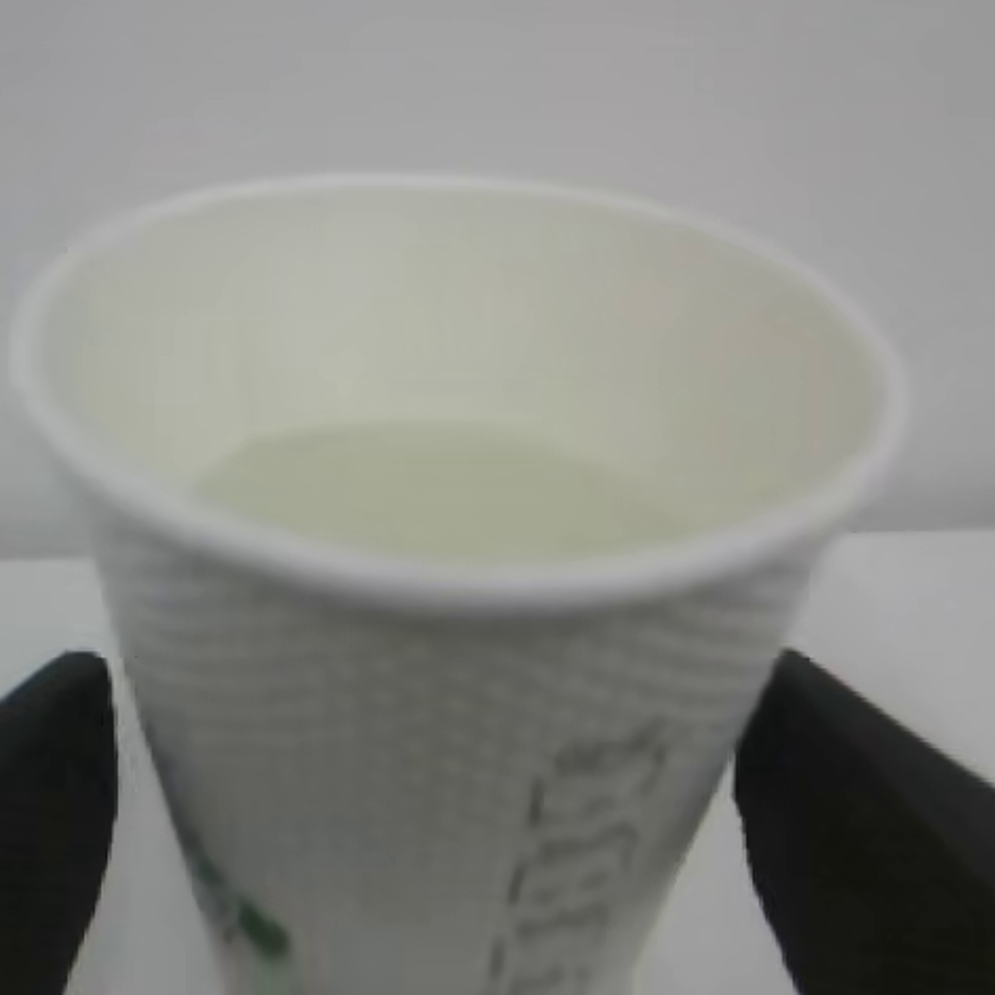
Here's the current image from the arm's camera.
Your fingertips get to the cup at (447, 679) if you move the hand 0.0 in to the right, 1.2 in up and 1.5 in back.
